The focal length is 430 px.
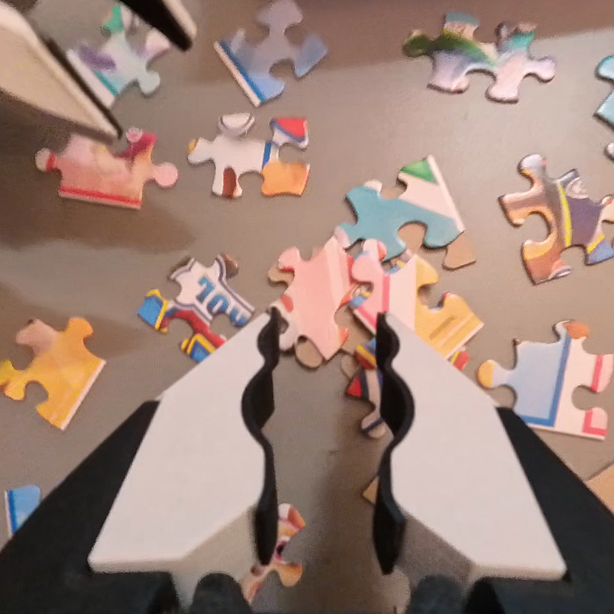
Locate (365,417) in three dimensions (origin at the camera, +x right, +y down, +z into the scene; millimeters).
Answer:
(24, 45, 166)

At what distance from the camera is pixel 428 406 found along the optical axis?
0.292 ft

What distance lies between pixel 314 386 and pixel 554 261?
107 millimetres

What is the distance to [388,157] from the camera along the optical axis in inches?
7.35

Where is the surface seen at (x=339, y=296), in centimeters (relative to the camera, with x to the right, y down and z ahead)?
(1.4, -0.2, 17.4)

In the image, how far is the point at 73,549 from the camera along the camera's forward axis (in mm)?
63

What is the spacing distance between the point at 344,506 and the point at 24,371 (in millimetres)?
145

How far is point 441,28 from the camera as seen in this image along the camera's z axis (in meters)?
0.20

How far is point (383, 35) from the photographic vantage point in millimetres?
197

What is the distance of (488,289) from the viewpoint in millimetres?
171

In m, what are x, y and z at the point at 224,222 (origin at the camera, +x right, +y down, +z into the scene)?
(-0.034, -0.034, 0.191)

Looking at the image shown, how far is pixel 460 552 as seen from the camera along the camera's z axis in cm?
5.9

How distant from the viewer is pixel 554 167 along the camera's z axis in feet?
0.58

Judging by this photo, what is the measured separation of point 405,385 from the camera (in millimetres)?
96
